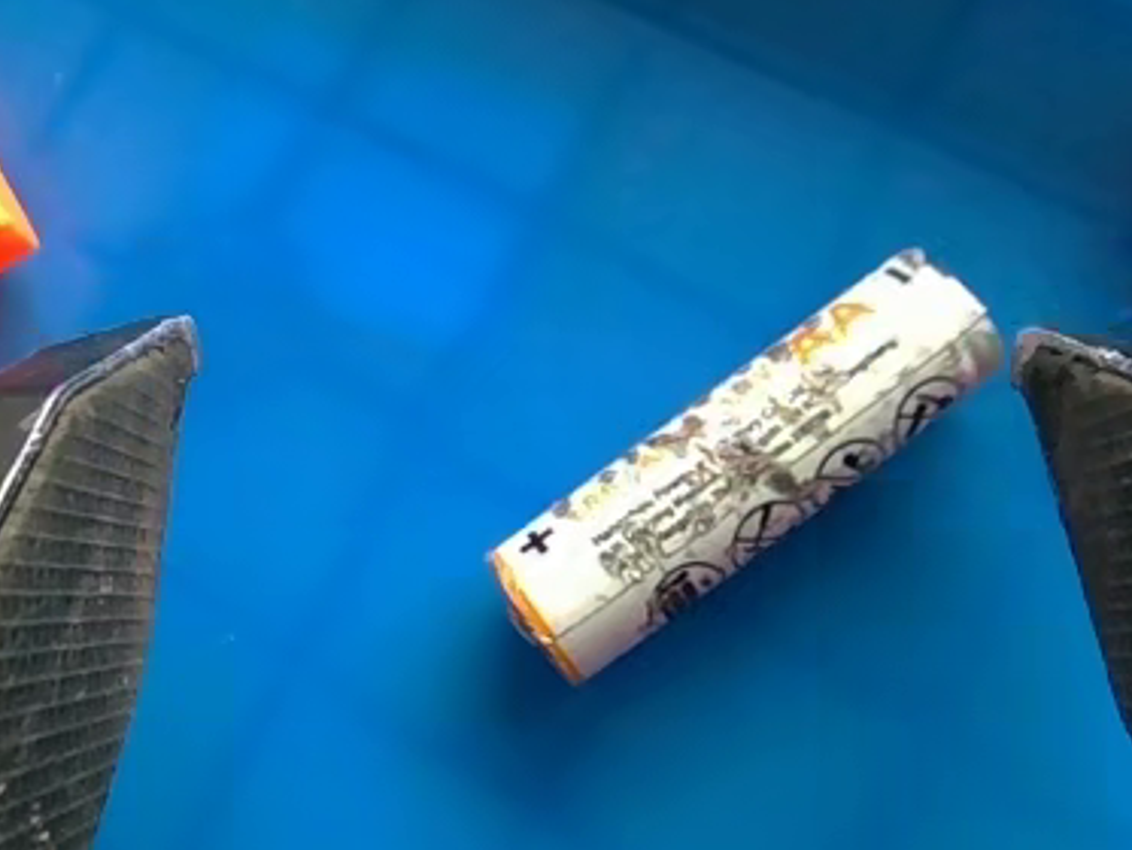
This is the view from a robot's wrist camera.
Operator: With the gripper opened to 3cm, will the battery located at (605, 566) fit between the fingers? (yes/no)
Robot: yes
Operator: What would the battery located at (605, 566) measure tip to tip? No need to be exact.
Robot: 5cm
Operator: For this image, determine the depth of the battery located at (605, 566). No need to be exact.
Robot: 10cm
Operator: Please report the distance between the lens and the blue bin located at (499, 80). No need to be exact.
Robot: 13cm
